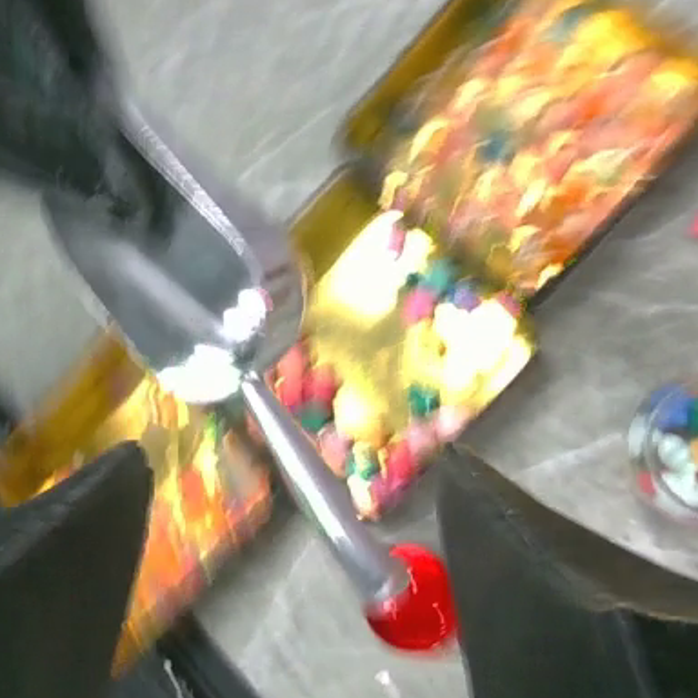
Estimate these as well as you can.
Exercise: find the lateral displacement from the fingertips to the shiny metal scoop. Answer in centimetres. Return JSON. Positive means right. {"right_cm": -2.9}
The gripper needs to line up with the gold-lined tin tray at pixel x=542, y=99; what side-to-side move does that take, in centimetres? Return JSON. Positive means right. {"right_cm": 15.0}
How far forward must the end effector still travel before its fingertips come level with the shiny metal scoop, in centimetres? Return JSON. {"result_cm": 7.3}
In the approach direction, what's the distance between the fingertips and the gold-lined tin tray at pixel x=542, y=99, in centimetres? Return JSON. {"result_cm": 35.3}
